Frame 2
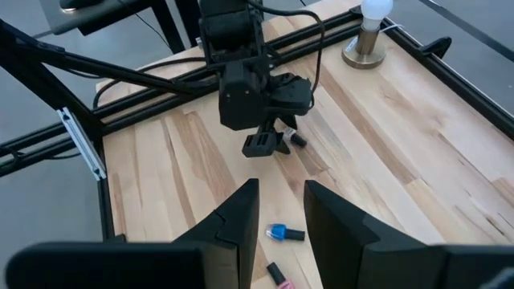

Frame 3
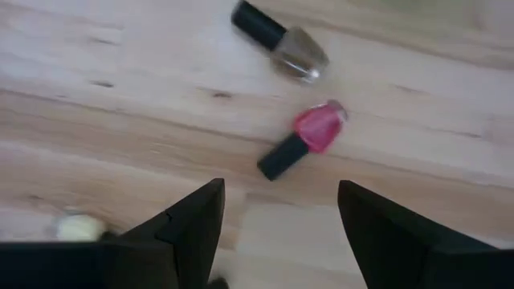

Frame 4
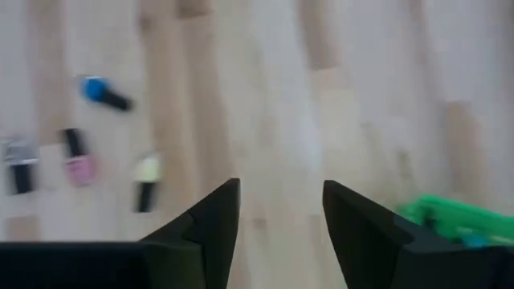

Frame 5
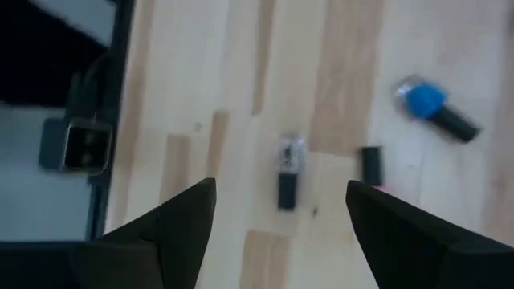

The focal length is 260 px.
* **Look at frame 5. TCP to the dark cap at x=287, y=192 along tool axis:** 8.6 centimetres
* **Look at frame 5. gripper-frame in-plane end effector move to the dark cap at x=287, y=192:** right: 1.3 centimetres and down: 5.1 centimetres
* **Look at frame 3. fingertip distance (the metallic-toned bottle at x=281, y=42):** 8.7 centimetres
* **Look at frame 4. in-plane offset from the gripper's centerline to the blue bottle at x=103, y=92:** left: 17.5 centimetres and up: 1.3 centimetres
